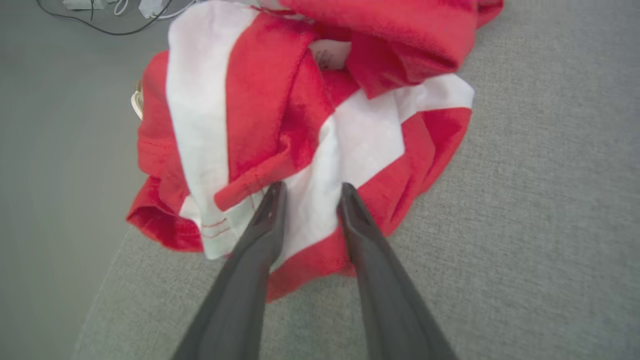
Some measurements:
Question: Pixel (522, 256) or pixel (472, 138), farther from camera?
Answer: Of the two, pixel (522, 256) and pixel (472, 138), the farther is pixel (472, 138).

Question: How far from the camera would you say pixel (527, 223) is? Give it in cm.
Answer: The estimated depth of pixel (527, 223) from the camera is 12.6 cm.

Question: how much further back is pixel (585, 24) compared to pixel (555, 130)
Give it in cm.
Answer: Pixel (585, 24) sits deeper in the scene than pixel (555, 130), by 3.7 cm.

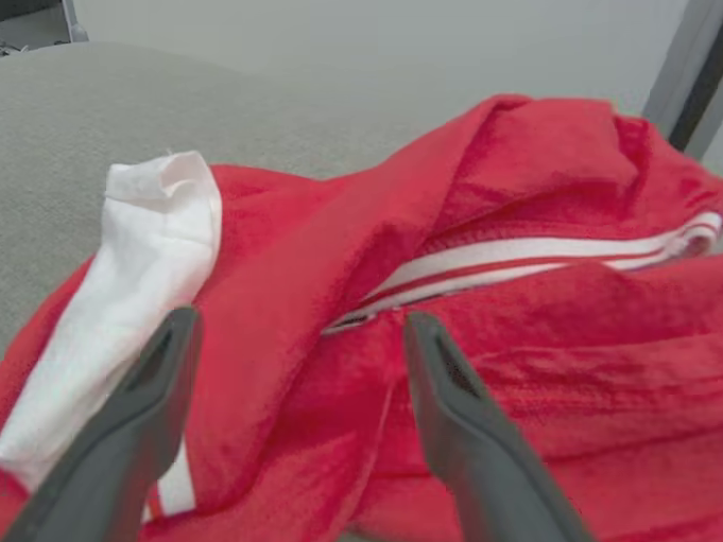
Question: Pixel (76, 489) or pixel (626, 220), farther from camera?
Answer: Of the two, pixel (76, 489) and pixel (626, 220), the farther is pixel (626, 220).

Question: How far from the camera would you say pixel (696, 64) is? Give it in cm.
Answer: The estimated depth of pixel (696, 64) from the camera is 54.9 cm.

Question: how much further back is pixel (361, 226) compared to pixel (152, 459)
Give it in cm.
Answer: Pixel (361, 226) sits deeper in the scene than pixel (152, 459), by 8.5 cm.

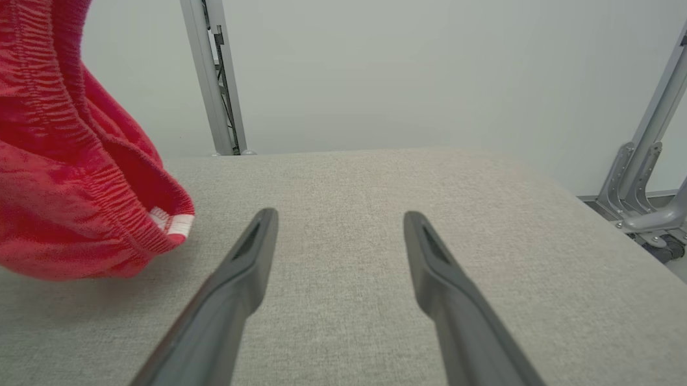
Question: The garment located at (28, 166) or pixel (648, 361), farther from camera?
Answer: Of the two, the garment located at (28, 166) and pixel (648, 361), the farther is pixel (648, 361).

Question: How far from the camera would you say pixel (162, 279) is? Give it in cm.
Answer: The estimated depth of pixel (162, 279) from the camera is 22.4 cm.

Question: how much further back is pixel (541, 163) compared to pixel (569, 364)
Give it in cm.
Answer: Pixel (541, 163) sits deeper in the scene than pixel (569, 364), by 63.4 cm.

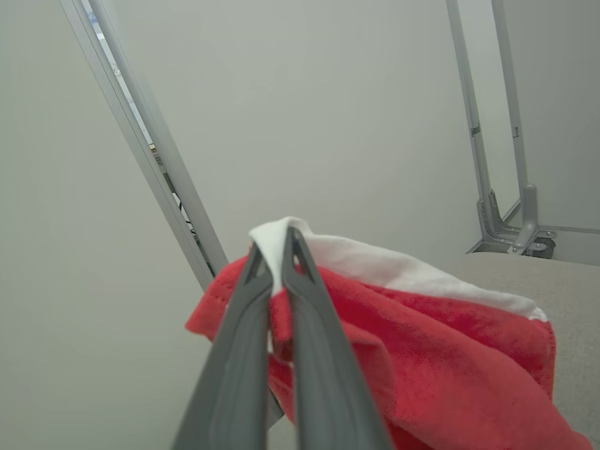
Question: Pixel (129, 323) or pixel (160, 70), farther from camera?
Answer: Of the two, pixel (129, 323) and pixel (160, 70), the farther is pixel (129, 323).

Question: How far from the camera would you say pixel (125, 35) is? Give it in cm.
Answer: The estimated depth of pixel (125, 35) from the camera is 44.0 cm.

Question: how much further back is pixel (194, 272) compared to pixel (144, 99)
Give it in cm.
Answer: Pixel (194, 272) sits deeper in the scene than pixel (144, 99), by 10.5 cm.

